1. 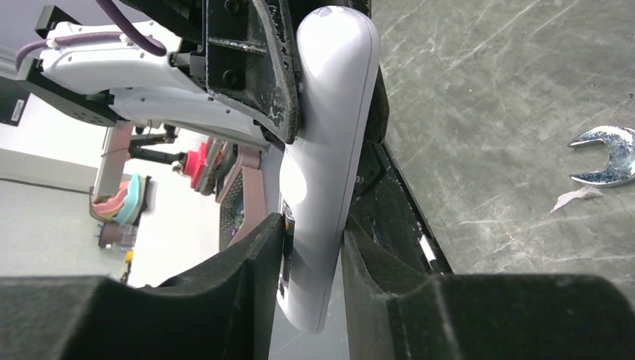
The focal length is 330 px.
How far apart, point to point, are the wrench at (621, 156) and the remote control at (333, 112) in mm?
230 mm
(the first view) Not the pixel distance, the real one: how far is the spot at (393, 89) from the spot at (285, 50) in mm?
378 mm
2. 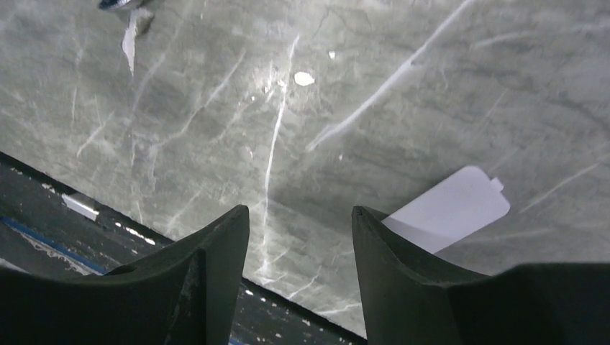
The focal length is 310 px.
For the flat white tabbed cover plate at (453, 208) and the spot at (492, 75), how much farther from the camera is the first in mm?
27 mm
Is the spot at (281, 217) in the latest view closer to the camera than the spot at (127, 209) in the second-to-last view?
Yes
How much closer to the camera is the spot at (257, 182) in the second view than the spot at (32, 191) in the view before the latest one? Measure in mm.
2616 mm
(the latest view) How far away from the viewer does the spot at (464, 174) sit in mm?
129 mm
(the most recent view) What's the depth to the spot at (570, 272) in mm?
32 mm
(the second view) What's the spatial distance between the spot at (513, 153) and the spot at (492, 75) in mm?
32 mm
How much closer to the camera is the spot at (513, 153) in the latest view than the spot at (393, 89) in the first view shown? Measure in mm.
331 mm
